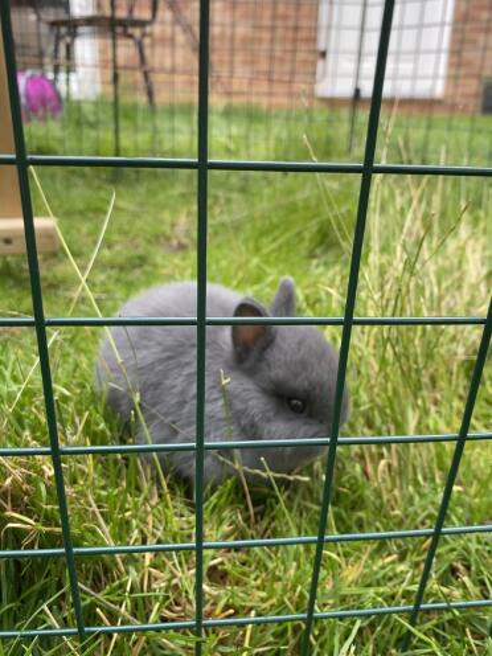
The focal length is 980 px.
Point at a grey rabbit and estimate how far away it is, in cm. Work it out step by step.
Position in the image: (237, 357)
Opposite edges: (102, 349), (345, 410)
Size in the image = √((345 - 102)² + (410 - 349)²) = 251 px
Real size ≈ 15.0 cm
Depth = focal length · real size / size in the image = 980 · 15.0 / 251 = 58.6 cm
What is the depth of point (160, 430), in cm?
58.7
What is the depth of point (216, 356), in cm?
59.8
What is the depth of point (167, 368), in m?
0.597
